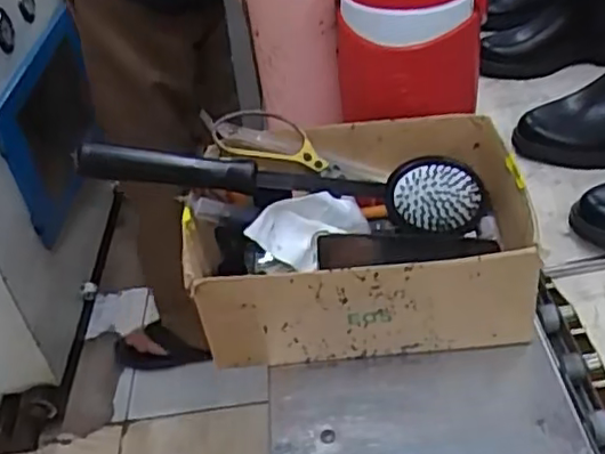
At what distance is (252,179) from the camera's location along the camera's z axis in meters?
0.605

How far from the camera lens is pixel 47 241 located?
137.5 centimetres

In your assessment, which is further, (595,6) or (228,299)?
(595,6)

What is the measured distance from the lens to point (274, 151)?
2.109 feet

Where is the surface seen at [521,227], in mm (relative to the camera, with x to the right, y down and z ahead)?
(198, 1, 618)

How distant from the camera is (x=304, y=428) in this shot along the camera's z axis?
536mm

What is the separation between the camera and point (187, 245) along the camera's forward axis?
0.573 metres

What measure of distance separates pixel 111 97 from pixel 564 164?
0.886m

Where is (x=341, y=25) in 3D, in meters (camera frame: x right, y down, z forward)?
(0.040, -0.203, 0.687)

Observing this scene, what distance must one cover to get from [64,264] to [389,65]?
1105 millimetres

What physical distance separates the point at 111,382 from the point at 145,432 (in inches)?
6.80

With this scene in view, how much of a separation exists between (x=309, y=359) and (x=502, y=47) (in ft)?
1.832

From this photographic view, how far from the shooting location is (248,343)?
564 mm

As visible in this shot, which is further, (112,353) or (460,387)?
(112,353)

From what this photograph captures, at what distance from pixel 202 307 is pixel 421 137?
269 mm

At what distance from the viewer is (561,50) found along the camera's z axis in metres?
0.906

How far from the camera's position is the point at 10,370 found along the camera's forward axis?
4.335ft

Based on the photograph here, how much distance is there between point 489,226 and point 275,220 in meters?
0.197

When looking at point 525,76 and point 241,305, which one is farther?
point 525,76

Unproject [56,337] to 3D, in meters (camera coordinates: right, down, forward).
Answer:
(-0.510, 0.228, 1.496)

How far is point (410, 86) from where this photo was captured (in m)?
0.664

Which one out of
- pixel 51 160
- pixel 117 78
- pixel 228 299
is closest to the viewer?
pixel 228 299

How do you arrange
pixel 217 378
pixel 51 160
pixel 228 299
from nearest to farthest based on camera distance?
pixel 228 299, pixel 217 378, pixel 51 160
